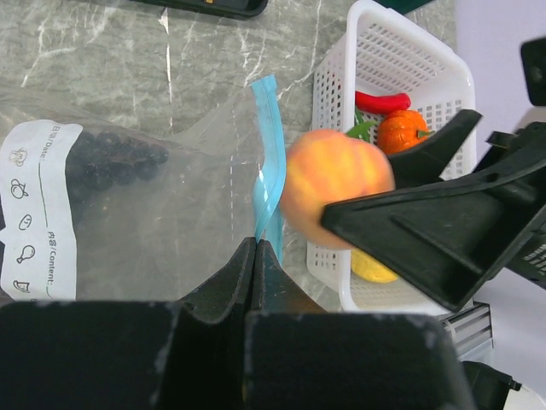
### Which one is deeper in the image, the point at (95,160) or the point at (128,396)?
the point at (95,160)

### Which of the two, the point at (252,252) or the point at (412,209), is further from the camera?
the point at (412,209)

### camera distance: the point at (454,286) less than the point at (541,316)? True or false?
true

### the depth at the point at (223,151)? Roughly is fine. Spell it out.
thirty-seven centimetres

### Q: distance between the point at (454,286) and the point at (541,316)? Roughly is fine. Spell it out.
sixty-four centimetres

